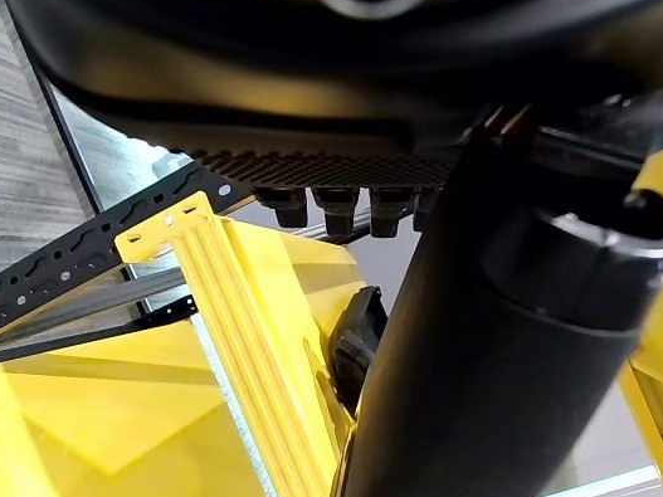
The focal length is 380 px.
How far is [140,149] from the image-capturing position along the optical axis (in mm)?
1114

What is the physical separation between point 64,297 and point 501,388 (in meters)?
0.444

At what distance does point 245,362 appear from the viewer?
28.2 centimetres

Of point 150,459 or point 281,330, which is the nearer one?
point 281,330

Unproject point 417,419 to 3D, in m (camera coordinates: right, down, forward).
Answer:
(0.014, 0.028, 0.060)

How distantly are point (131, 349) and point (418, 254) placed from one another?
0.736 metres

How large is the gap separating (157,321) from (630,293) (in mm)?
904

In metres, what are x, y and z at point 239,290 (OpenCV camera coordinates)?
(-0.066, 0.030, 0.285)

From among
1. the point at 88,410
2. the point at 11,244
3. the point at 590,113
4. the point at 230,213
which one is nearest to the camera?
the point at 590,113

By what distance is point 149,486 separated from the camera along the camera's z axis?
1.939ft

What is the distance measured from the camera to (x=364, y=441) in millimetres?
73

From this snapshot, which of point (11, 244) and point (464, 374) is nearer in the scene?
point (464, 374)

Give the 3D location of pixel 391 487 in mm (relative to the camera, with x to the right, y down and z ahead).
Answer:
(11, 43, 67)

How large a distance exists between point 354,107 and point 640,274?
0.040 metres

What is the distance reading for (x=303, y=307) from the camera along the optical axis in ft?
1.213

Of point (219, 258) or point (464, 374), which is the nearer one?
point (464, 374)

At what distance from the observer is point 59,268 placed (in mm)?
381

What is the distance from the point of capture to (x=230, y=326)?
286 millimetres

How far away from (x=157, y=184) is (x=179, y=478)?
1.772ft

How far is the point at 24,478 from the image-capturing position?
1.433 ft

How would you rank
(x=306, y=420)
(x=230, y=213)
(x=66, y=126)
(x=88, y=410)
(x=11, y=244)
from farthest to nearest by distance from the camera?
(x=66, y=126)
(x=11, y=244)
(x=88, y=410)
(x=230, y=213)
(x=306, y=420)

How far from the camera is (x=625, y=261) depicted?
4.1 cm

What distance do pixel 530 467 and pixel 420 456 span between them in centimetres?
1.7
